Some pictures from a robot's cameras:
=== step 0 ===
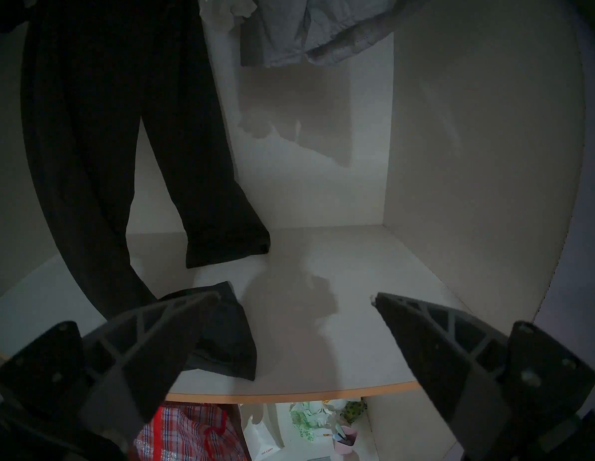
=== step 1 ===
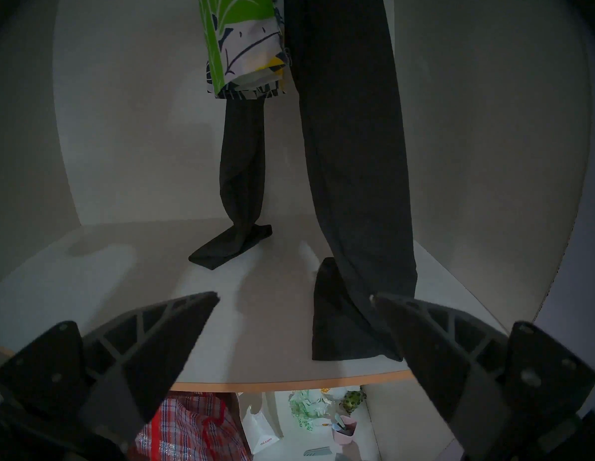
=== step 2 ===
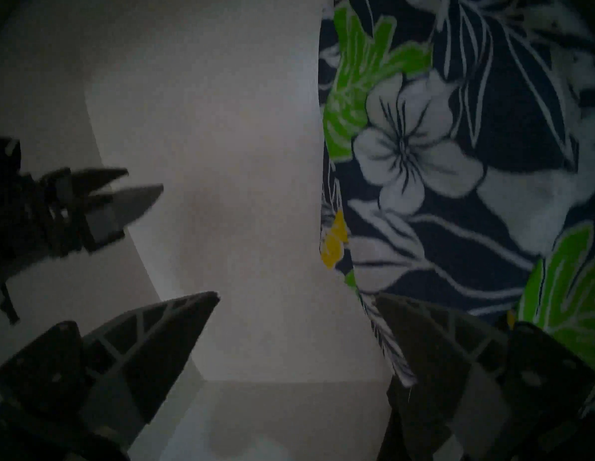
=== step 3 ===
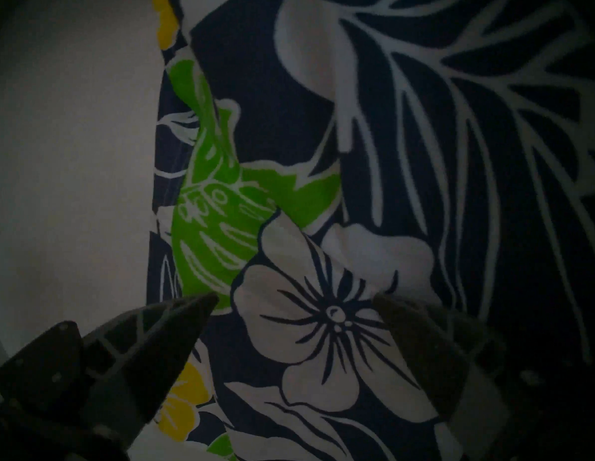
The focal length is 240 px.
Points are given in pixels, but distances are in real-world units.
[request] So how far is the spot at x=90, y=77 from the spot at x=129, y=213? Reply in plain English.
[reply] Straight-line distance, the spot at x=90, y=77 to the spot at x=129, y=213: 17.9 centimetres.
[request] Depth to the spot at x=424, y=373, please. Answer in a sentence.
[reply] The distance from the camera to the spot at x=424, y=373 comes out to 7.4 centimetres.
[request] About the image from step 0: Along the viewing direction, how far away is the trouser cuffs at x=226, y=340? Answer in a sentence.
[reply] The image puts the trouser cuffs at x=226, y=340 at a depth of 32.2 centimetres.
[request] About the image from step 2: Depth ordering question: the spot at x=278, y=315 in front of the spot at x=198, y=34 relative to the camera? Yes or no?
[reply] No.
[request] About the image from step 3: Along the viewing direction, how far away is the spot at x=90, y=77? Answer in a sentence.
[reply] The z-distance from the camera to the spot at x=90, y=77 is 23.7 centimetres.
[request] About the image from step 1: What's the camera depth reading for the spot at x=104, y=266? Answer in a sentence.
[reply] Looking through the camera, the spot at x=104, y=266 is about 46.7 centimetres away.
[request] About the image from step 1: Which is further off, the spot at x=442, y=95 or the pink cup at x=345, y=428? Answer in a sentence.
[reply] From the camera's viewpoint, the farther of the spot at x=442, y=95 and the pink cup at x=345, y=428 is the pink cup at x=345, y=428.
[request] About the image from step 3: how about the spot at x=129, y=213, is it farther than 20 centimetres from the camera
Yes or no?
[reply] Yes.
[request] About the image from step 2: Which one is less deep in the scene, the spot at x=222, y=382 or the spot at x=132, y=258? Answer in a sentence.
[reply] Looking at the spot at x=222, y=382 and the spot at x=132, y=258, the camera sits closer to the spot at x=132, y=258.
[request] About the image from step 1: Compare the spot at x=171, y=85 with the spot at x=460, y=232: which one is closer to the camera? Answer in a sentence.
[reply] Between the spot at x=171, y=85 and the spot at x=460, y=232, the one that comes first in depth is the spot at x=460, y=232.
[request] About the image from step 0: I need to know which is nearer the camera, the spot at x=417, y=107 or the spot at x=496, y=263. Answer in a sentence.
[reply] Between the spot at x=417, y=107 and the spot at x=496, y=263, the one closer to the camera is the spot at x=496, y=263.
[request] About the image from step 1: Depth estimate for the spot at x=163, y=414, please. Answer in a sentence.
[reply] The distance between the lens and the spot at x=163, y=414 is 69.3 centimetres.
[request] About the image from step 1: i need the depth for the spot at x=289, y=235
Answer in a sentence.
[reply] The camera sees the spot at x=289, y=235 at a depth of 58.5 centimetres.
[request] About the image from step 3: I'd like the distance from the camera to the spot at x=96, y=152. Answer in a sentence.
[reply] The depth of the spot at x=96, y=152 is 26.2 centimetres.
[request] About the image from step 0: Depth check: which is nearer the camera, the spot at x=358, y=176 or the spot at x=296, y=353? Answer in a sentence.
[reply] When the spot at x=358, y=176 and the spot at x=296, y=353 are compared by distance to the camera, the closer is the spot at x=296, y=353.
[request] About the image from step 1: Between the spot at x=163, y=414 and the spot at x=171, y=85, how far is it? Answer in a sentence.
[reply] distance from the spot at x=171, y=85 to the spot at x=163, y=414 is roughly 99.5 centimetres
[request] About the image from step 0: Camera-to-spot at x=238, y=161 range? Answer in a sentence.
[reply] The spot at x=238, y=161 appears at a camera distance of 64.6 centimetres.
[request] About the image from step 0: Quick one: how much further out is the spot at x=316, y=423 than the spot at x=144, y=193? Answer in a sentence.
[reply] Relative to the camera, the spot at x=316, y=423 is deeper than the spot at x=144, y=193 by 14.1 centimetres.
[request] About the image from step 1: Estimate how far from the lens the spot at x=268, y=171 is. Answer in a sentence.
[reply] The depth of the spot at x=268, y=171 is 65.3 centimetres.
